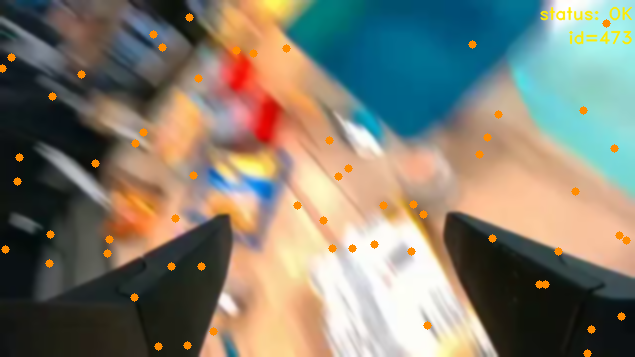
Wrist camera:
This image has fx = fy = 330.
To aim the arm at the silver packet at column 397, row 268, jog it 44mm right and 80mm down.
